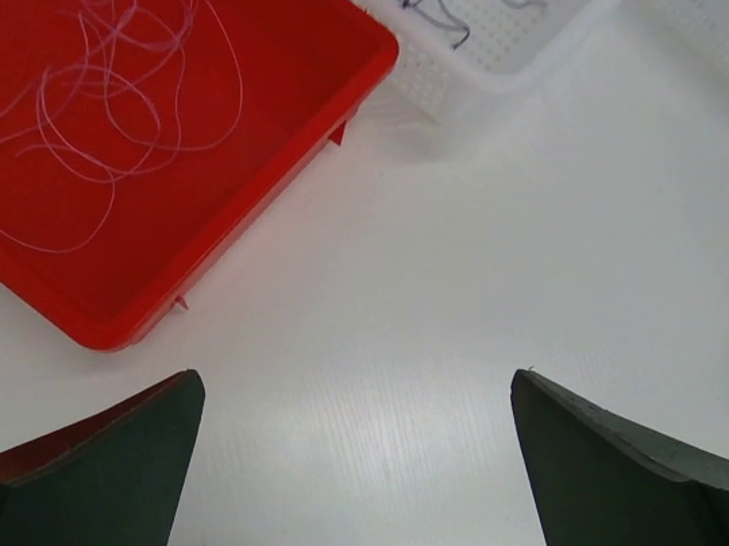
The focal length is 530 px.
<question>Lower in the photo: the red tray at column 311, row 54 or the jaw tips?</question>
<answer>the jaw tips</answer>
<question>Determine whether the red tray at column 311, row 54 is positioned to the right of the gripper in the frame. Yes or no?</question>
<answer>no</answer>
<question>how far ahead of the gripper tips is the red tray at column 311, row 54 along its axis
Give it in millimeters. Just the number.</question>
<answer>343</answer>
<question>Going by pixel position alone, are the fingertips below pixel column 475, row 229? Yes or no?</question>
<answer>yes</answer>
